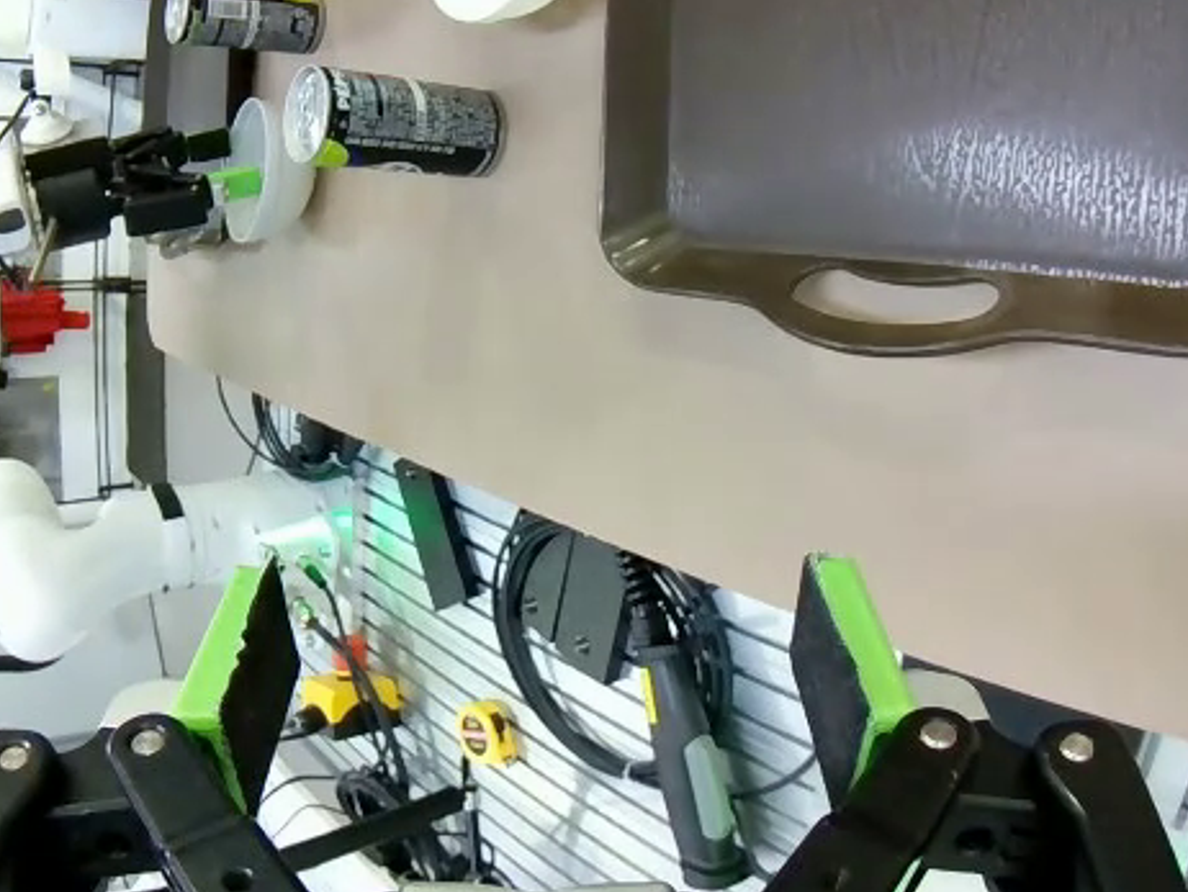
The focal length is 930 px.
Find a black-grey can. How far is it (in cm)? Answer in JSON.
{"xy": [348, 119], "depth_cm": 45.4}
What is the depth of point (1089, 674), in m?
0.27
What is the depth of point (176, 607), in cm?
385.7
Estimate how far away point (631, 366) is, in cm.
44.8
